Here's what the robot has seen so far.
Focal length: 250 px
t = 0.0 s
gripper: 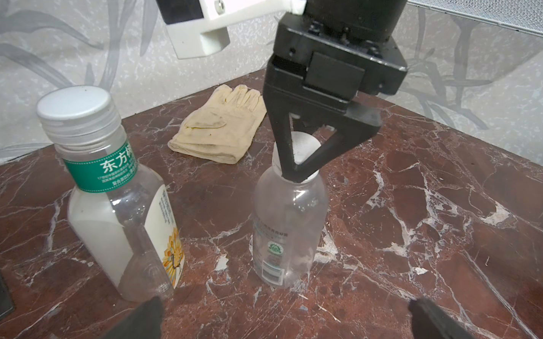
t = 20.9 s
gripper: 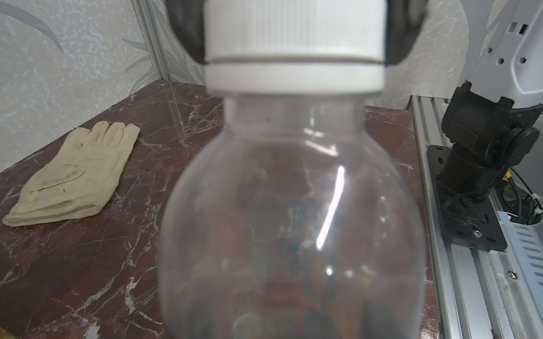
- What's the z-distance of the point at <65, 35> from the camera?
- About 577 mm
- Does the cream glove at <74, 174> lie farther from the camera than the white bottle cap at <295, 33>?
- Yes
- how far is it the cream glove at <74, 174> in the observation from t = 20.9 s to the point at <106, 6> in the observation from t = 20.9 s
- About 434 mm
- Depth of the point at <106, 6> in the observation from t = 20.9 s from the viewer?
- About 647 mm
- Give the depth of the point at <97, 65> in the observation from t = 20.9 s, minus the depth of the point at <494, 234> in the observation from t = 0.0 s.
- 291 mm
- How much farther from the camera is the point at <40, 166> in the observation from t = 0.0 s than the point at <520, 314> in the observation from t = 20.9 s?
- 160 mm
